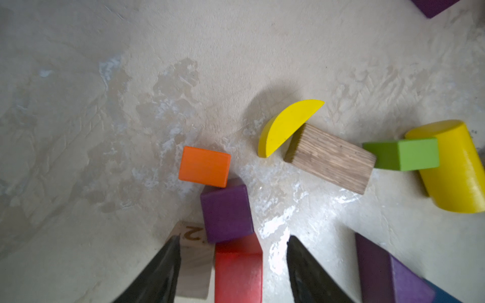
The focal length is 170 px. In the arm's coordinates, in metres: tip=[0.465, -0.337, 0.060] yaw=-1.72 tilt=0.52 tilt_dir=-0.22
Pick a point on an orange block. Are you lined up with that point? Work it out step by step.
Orange block: pixel (204, 167)
Going straight down, the gripper lands at: (234, 239)
Error right in the picture ~ -0.017 m
Error up in the picture ~ 0.039 m
Picture right, in the arm's axes = (cos(yaw), sin(yaw)) = (cos(-1.72), sin(-1.72)) = (-0.149, -0.989)
Picture up, in the arm's axes = (-sin(yaw), cos(yaw)) = (0.989, -0.149)
Move = error right * picture right + error up * picture up = -0.017 * (-0.149, -0.989) + 0.039 * (0.989, -0.149) = (0.041, 0.011) m
New position = tip + move = (0.465, -0.337) + (0.041, 0.011) = (0.506, -0.326) m
Distance to move = sqrt(0.041**2 + 0.011**2) = 0.042 m
Lined up (within 0.02 m)? 0.042 >= 0.02, so no
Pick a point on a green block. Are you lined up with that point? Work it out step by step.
Green block: pixel (404, 154)
Going straight down, the gripper lands at: (234, 239)
Error right in the picture ~ 0.111 m
Error up in the picture ~ 0.045 m
Picture right, in the arm's axes = (cos(yaw), sin(yaw)) = (cos(-1.72), sin(-1.72)) = (-0.149, -0.989)
Picture up, in the arm's axes = (-sin(yaw), cos(yaw)) = (0.989, -0.149)
Move = error right * picture right + error up * picture up = 0.111 * (-0.149, -0.989) + 0.045 * (0.989, -0.149) = (0.028, -0.116) m
New position = tip + move = (0.465, -0.337) + (0.028, -0.116) = (0.493, -0.453) m
Distance to move = sqrt(0.028**2 + (-0.116)**2) = 0.119 m
Lined up (within 0.02 m)? 0.119 >= 0.02, so no
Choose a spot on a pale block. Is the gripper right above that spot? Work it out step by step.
Pale block: pixel (192, 251)
Going straight down, the gripper lands at: (234, 239)
Error right in the picture ~ -0.023 m
Error up in the picture ~ -0.006 m
Picture right, in the arm's axes = (cos(yaw), sin(yaw)) = (cos(-1.72), sin(-1.72)) = (-0.149, -0.989)
Picture up, in the arm's axes = (-sin(yaw), cos(yaw)) = (0.989, -0.149)
Move = error right * picture right + error up * picture up = -0.023 * (-0.149, -0.989) + (-0.006) * (0.989, -0.149) = (-0.003, 0.024) m
New position = tip + move = (0.465, -0.337) + (-0.003, 0.024) = (0.462, -0.313) m
Distance to move = sqrt((-0.003)**2 + 0.024**2) = 0.024 m
Lined up (within 0.02 m)? 0.024 >= 0.02, so no
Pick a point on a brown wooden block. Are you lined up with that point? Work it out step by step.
Brown wooden block: pixel (331, 159)
Going straight down, the gripper lands at: (234, 239)
Error right in the picture ~ 0.068 m
Error up in the picture ~ 0.043 m
Picture right, in the arm's axes = (cos(yaw), sin(yaw)) = (cos(-1.72), sin(-1.72)) = (-0.149, -0.989)
Picture up, in the arm's axes = (-sin(yaw), cos(yaw)) = (0.989, -0.149)
Move = error right * picture right + error up * picture up = 0.068 * (-0.149, -0.989) + 0.043 * (0.989, -0.149) = (0.032, -0.074) m
New position = tip + move = (0.465, -0.337) + (0.032, -0.074) = (0.497, -0.411) m
Distance to move = sqrt(0.032**2 + (-0.074)**2) = 0.081 m
Lined up (within 0.02 m)? 0.081 >= 0.02, so no
